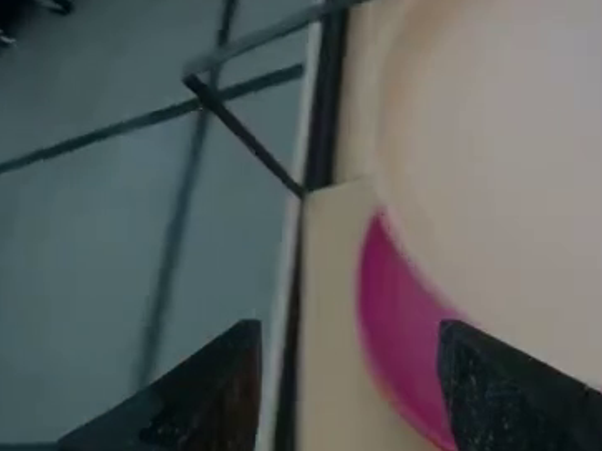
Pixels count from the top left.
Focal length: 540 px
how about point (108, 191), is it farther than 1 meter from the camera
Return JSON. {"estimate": true}
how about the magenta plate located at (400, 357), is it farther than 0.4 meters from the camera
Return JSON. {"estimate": false}
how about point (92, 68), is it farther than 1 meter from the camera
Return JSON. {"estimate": true}
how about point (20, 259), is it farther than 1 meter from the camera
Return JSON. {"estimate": true}
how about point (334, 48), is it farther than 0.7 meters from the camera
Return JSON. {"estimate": false}
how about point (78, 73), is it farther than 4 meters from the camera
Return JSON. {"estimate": false}
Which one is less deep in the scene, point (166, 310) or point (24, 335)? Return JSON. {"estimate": "point (166, 310)"}
